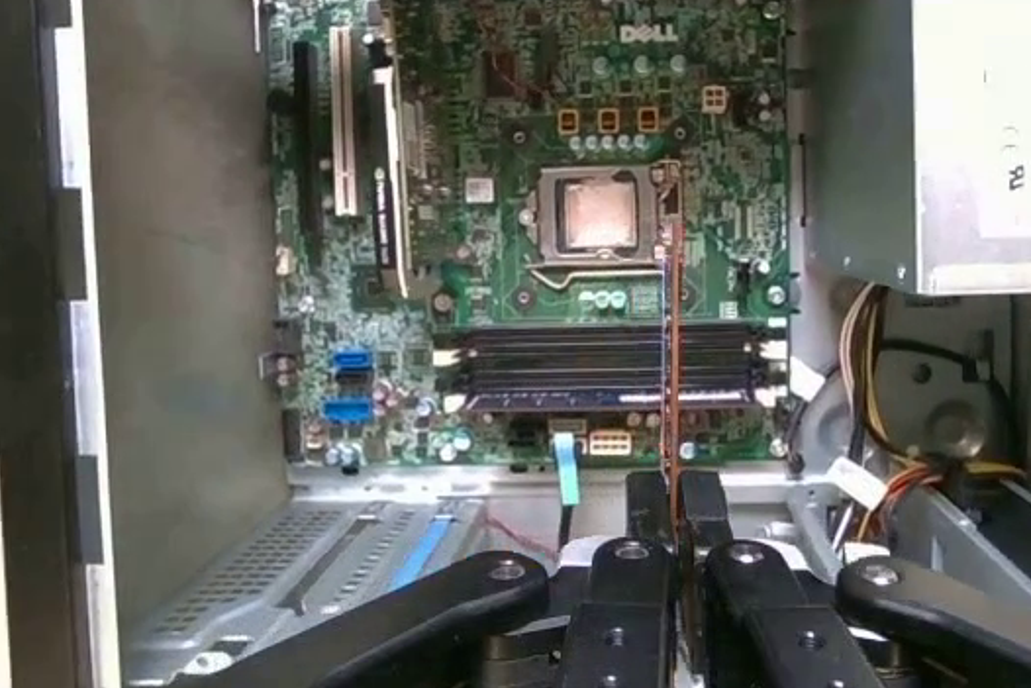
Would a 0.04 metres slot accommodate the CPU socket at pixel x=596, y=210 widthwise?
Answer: No.
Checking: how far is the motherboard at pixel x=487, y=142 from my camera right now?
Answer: 36.5 centimetres from the camera.
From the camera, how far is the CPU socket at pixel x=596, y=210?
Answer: Estimated at 35.8 centimetres.
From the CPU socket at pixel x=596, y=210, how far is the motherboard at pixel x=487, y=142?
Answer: Straight line: 6.2 centimetres.
